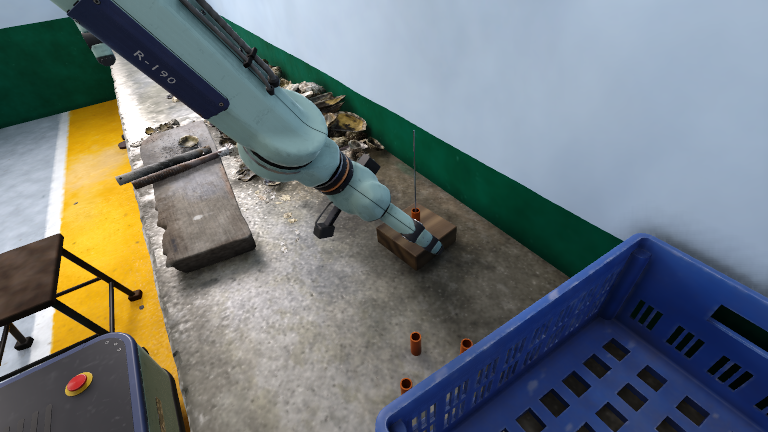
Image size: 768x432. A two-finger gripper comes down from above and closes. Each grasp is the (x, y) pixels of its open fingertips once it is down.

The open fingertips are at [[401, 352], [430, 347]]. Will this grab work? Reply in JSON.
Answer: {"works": true}

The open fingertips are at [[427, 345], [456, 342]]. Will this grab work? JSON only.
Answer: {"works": false, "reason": "misses"}

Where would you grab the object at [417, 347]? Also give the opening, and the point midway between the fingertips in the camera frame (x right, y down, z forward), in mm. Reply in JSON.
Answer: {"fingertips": [[402, 349], [430, 352]], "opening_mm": 41, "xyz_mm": [47, 197, 518]}

